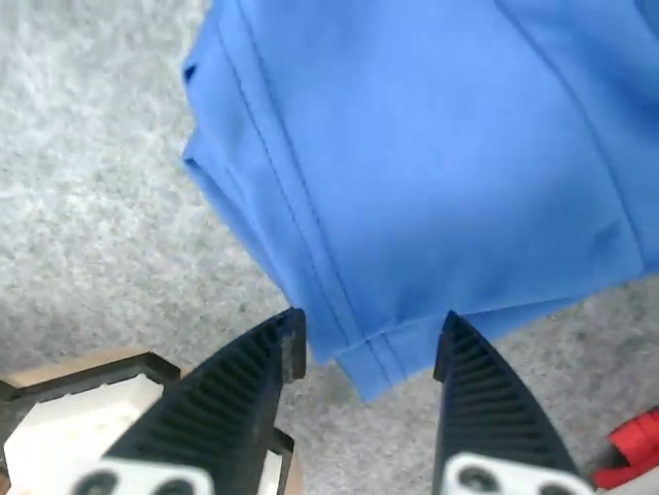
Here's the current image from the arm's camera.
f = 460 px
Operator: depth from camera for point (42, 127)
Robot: 132 millimetres.
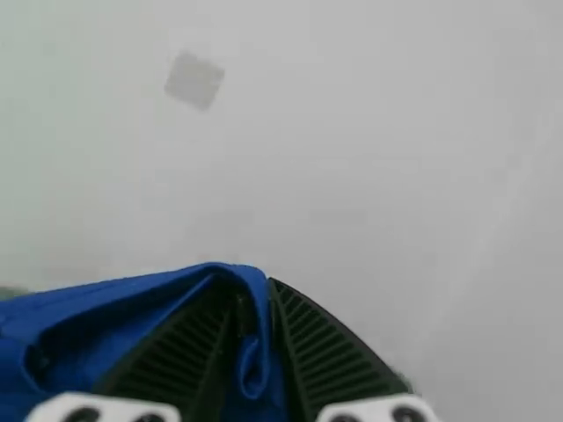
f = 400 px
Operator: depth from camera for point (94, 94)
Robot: 471 millimetres.
